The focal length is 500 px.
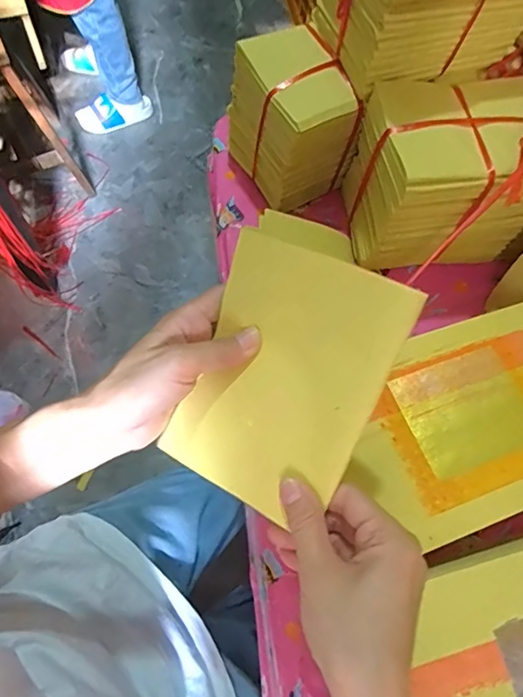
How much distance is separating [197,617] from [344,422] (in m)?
0.398

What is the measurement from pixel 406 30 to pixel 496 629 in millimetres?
479

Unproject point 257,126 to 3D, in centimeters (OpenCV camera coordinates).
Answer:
(-0.4, -23.6, 53.3)

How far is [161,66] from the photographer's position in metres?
1.722

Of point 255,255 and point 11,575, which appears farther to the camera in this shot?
point 11,575

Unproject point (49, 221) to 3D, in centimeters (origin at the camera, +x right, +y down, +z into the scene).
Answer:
(-62.6, -37.4, 147.7)

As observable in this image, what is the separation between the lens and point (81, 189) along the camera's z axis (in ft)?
4.899

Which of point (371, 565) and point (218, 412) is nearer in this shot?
point (371, 565)

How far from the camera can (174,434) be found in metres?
0.336

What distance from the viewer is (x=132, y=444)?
31.8cm

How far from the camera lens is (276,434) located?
31.4 centimetres

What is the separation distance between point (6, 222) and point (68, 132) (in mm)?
676

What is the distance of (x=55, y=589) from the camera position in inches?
20.53

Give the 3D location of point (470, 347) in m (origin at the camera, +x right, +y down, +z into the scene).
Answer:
(0.189, -0.001, 0.454)

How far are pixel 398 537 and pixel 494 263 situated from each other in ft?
1.374

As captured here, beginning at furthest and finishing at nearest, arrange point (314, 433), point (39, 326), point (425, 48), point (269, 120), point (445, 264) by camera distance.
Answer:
point (39, 326)
point (445, 264)
point (269, 120)
point (425, 48)
point (314, 433)

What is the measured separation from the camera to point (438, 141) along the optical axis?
1.469ft

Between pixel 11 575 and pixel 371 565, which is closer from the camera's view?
pixel 371 565

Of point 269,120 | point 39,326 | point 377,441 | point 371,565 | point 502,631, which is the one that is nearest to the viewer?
point 371,565

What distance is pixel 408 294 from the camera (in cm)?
27.2

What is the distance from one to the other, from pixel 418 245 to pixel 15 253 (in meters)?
1.000

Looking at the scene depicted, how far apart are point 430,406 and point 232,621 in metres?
0.367

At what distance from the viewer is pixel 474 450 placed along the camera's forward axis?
41.4cm
